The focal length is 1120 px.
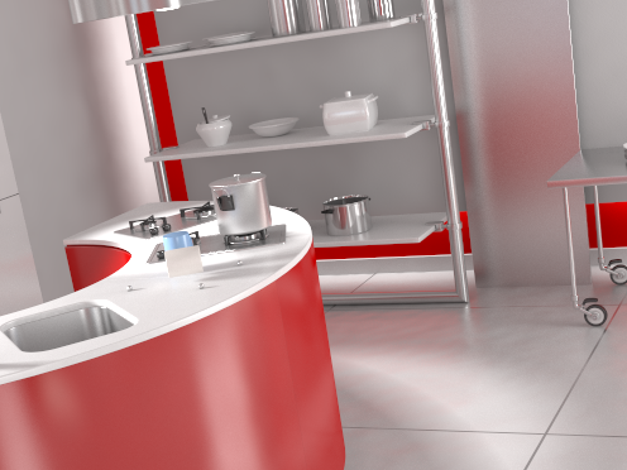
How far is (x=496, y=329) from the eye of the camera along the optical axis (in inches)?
205

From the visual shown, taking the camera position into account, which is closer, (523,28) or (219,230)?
(219,230)

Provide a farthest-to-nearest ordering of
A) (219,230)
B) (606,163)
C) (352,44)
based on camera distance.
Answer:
(352,44) > (606,163) > (219,230)

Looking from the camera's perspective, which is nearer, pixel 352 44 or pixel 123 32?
pixel 352 44

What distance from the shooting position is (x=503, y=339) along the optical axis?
16.6 ft

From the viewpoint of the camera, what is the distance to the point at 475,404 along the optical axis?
14.2 feet

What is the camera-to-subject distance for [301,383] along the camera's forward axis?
3333mm

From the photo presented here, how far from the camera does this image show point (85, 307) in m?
3.23

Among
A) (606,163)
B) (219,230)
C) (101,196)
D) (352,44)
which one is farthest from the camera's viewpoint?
(101,196)

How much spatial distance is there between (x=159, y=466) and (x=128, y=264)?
94 cm

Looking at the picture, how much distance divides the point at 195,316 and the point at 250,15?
11.5ft

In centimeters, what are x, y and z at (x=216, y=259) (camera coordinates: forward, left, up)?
(350, 30, -8)

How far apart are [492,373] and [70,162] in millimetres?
2806

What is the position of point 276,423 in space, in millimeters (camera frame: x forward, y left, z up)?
(3186, 107, -542)

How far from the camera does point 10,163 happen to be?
19.0 ft

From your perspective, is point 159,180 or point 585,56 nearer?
point 585,56

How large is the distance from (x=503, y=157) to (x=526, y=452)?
2.18 m

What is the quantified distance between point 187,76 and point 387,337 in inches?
80.6

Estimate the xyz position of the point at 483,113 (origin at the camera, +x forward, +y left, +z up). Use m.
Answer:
(5.68, -0.84, 0.60)

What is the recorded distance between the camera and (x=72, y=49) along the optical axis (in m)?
6.32

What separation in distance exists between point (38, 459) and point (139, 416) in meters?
0.28

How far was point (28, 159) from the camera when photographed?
5.92 metres

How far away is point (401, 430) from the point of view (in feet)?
13.8
